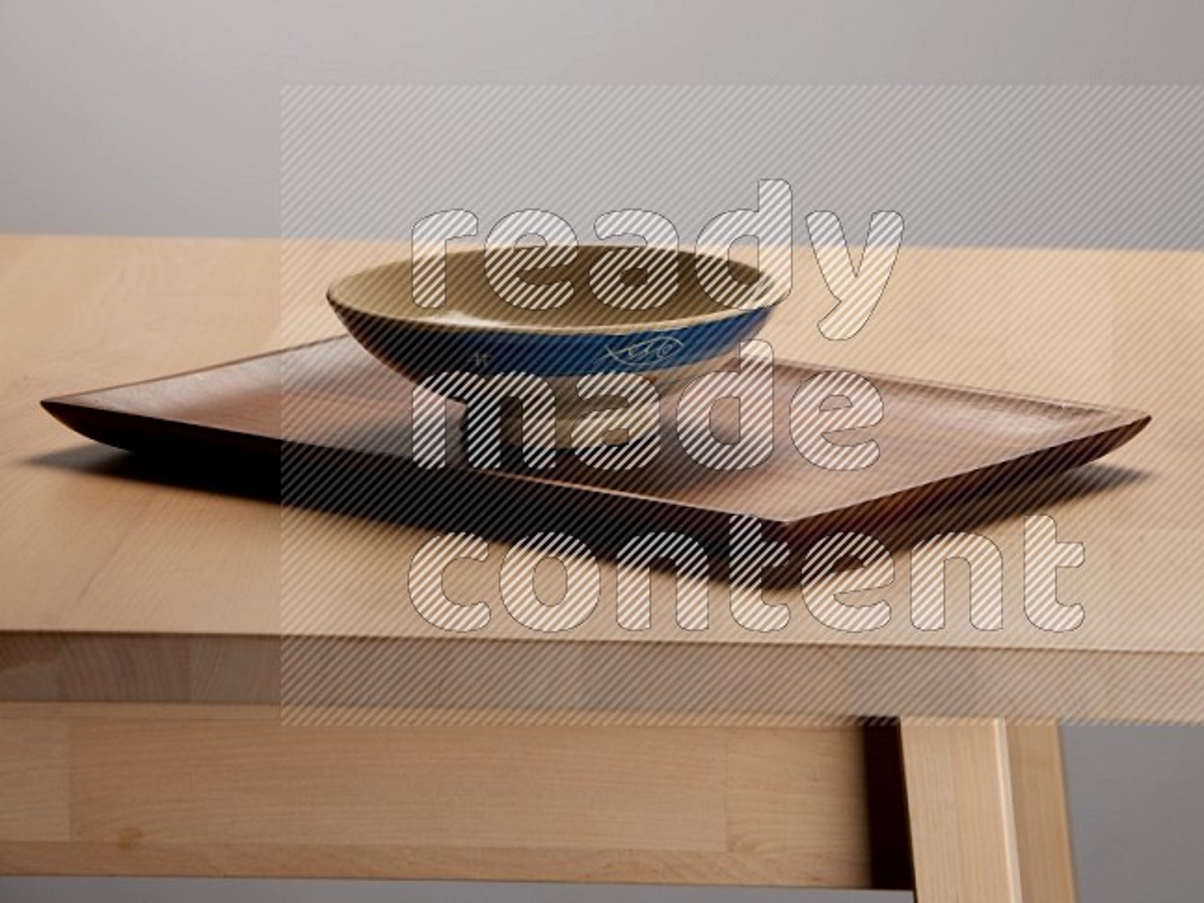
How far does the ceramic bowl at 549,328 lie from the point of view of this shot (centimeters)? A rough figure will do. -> The camera is 115 centimeters from the ceramic bowl at 549,328.
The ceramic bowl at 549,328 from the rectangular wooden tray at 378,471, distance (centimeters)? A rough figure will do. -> Around 9 centimeters, point to point.
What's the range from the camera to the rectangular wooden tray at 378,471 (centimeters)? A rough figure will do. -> Somewhere near 118 centimeters.
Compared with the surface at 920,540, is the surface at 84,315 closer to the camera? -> No.
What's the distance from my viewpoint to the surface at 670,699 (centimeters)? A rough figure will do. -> 106 centimeters, roughly.
